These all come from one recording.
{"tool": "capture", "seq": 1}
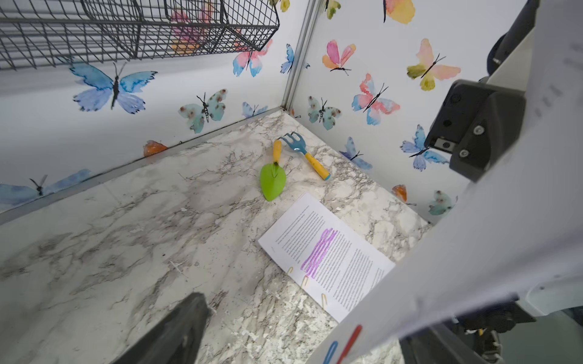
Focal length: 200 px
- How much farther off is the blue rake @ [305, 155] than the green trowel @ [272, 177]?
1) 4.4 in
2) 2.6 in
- 1) 4.4 in
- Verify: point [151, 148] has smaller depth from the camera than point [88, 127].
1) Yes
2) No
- 2) No
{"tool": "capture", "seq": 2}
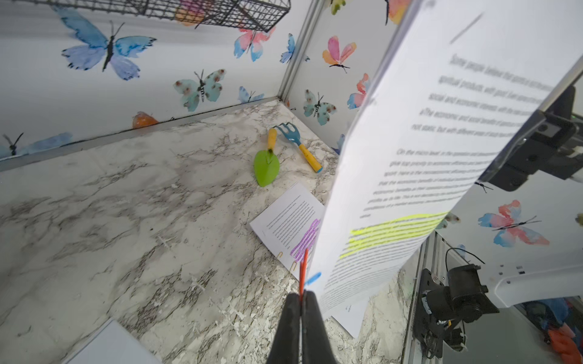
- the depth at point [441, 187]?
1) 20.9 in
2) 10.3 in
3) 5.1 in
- 3) 5.1 in
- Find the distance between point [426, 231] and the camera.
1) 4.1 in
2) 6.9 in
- 2) 6.9 in
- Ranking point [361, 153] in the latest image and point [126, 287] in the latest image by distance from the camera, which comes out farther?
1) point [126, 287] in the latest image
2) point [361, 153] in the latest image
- 1) point [126, 287] in the latest image
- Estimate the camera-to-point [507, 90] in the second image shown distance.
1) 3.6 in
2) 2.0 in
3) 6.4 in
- 1) 3.6 in
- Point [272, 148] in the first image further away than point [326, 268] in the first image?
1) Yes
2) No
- 1) Yes
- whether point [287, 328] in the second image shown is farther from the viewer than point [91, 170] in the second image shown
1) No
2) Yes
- 1) No
